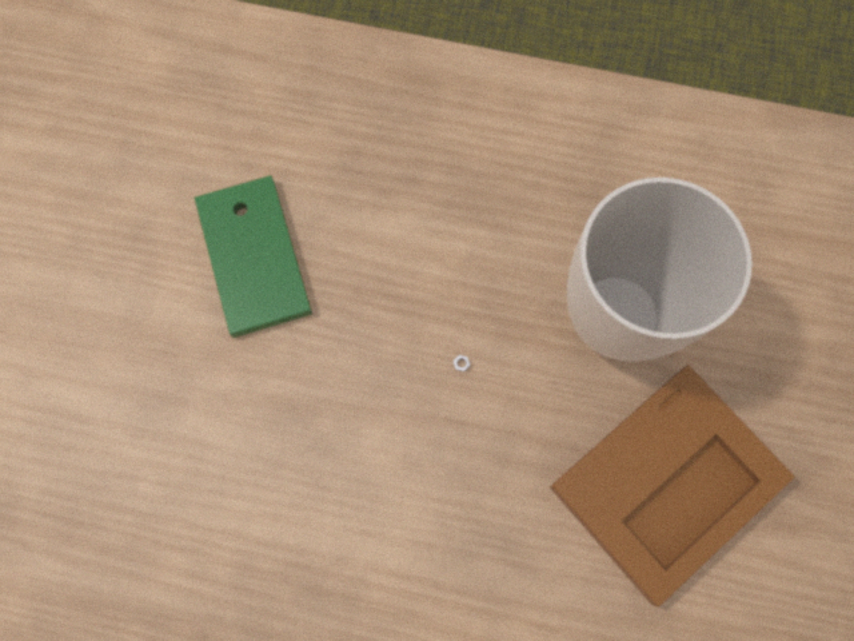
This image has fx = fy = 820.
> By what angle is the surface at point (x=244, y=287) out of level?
Around 0°.
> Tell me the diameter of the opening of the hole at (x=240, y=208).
Around 10mm.
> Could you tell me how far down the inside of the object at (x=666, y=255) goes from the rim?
Around 121mm.
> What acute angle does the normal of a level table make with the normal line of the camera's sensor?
Around 15°.
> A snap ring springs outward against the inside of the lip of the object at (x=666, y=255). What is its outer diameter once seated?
Around 87mm.
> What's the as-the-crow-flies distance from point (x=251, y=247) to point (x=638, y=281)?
Around 268mm.
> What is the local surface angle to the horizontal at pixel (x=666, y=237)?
Around 83°.
